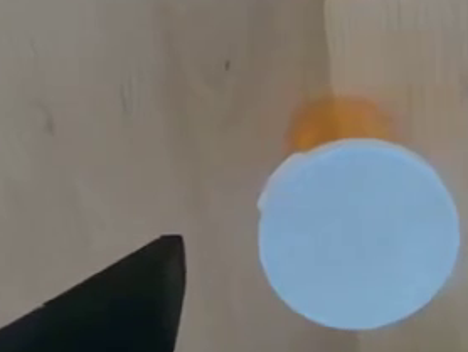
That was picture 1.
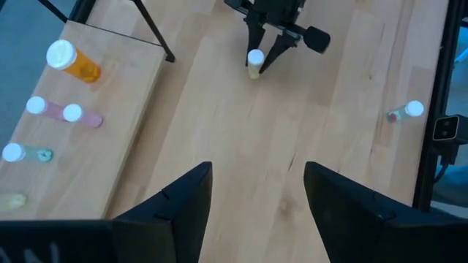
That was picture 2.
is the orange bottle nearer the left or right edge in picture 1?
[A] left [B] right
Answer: B
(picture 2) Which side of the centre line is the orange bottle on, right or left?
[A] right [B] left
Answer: B
